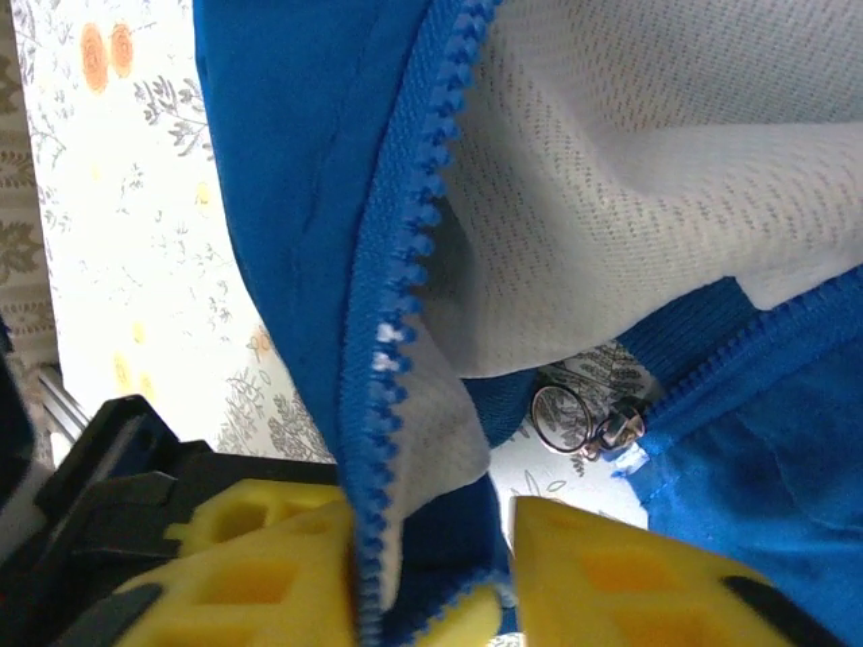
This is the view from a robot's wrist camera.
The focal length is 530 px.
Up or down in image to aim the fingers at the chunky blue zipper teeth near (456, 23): up
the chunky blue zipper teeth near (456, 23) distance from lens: 6.1 centimeters
